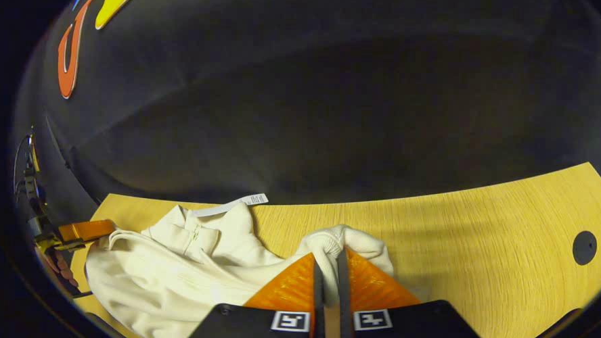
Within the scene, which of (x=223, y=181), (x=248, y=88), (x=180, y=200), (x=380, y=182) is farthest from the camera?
(x=180, y=200)

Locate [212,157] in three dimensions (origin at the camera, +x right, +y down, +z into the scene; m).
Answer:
(-0.111, -0.015, 0.258)

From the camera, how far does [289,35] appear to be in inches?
5.47

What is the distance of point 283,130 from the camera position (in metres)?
0.205

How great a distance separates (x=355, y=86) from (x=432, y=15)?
0.309 ft

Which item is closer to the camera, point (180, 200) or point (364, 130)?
point (364, 130)

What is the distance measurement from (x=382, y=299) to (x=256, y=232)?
7.92 inches

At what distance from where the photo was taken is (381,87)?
0.154 m

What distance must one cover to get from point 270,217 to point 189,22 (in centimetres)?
26.6

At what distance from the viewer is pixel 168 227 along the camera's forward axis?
279 mm

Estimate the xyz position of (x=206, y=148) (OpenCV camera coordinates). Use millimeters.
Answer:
(-115, -27, 248)

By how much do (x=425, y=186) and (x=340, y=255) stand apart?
15.4 cm

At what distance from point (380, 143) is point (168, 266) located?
30.1 centimetres

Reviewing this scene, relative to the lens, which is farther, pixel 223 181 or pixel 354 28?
pixel 223 181

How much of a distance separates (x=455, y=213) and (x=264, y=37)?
0.262 meters

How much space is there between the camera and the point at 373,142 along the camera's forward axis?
0.631 ft

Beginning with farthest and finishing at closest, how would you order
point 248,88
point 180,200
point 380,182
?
point 180,200 > point 380,182 > point 248,88

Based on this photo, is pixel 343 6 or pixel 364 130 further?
pixel 364 130

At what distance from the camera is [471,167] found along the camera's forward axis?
18.4 centimetres

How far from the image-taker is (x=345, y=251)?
129 mm

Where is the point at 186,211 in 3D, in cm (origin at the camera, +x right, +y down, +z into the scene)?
(-18.9, 8.0, 31.6)

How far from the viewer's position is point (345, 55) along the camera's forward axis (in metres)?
0.141

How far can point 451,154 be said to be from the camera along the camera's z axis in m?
0.180
